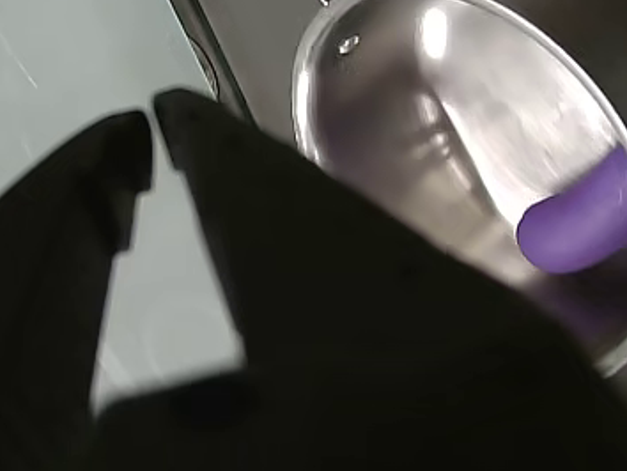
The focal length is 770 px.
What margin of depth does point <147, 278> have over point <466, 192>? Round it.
Just about 15 cm.
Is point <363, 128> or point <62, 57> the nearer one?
The closer one is point <363, 128>.
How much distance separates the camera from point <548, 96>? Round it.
39 cm or so.
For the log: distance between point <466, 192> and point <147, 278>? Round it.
Estimated: 27 cm.
